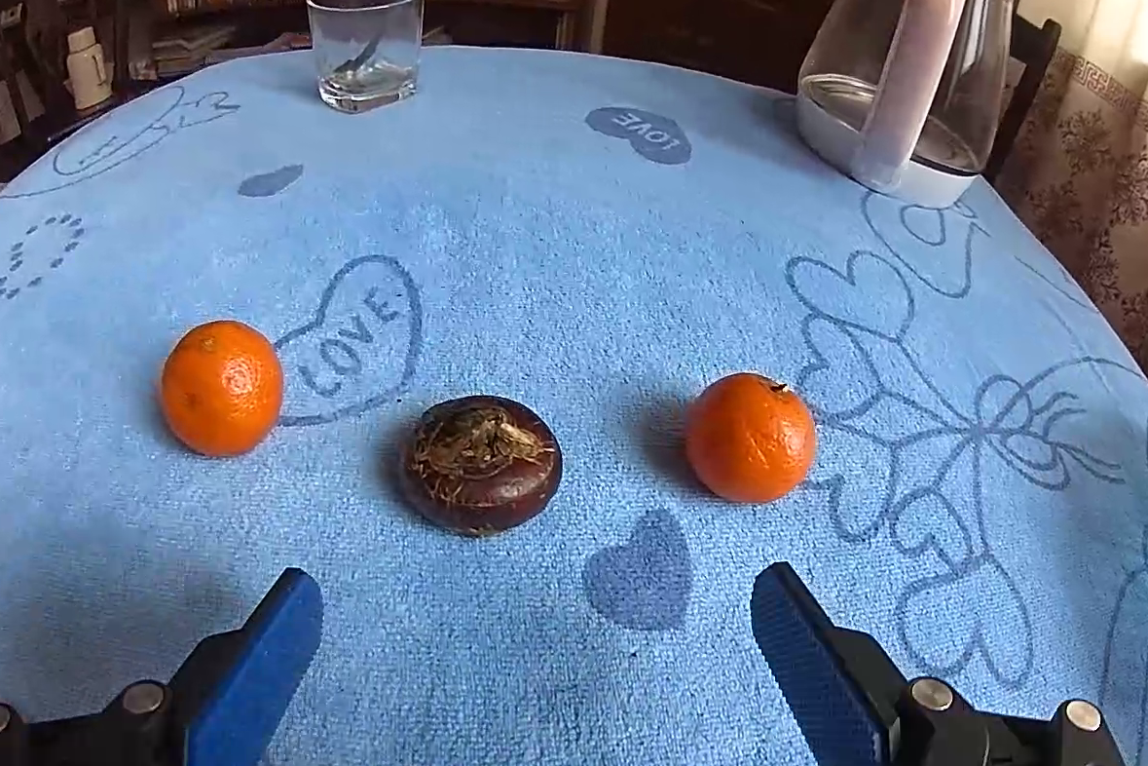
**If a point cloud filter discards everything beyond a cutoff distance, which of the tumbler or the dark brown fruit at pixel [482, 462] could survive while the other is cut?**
the dark brown fruit

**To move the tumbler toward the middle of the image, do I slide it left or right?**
right

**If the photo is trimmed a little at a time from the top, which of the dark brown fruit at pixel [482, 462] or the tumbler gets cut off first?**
the tumbler

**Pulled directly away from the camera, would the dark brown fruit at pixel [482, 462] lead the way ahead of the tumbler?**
no

